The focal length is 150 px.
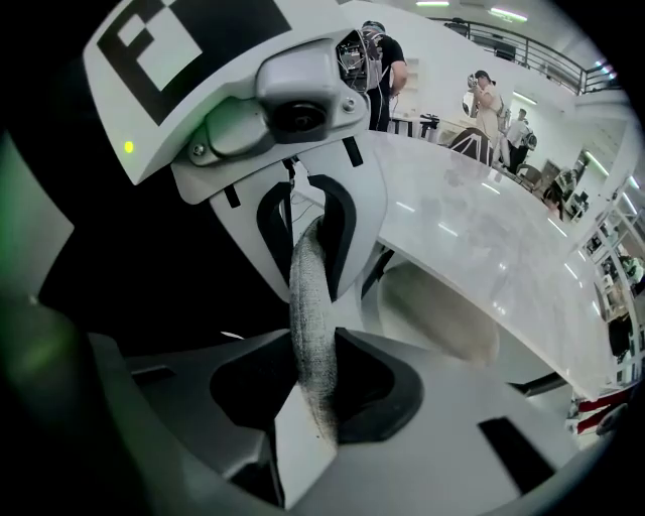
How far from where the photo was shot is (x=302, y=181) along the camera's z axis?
0.998 ft

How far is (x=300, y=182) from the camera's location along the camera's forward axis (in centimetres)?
30.3

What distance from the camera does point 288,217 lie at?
680 mm

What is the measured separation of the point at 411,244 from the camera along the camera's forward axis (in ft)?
0.58

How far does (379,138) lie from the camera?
0.52m

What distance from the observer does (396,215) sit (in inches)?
8.32
